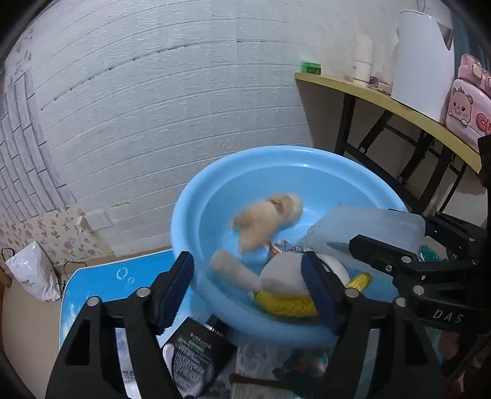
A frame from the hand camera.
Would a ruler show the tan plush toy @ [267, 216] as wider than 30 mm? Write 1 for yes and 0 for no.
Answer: 1
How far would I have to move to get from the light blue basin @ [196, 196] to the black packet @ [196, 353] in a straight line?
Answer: Roughly 162 mm
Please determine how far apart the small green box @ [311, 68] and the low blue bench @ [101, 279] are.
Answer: Roughly 728 mm
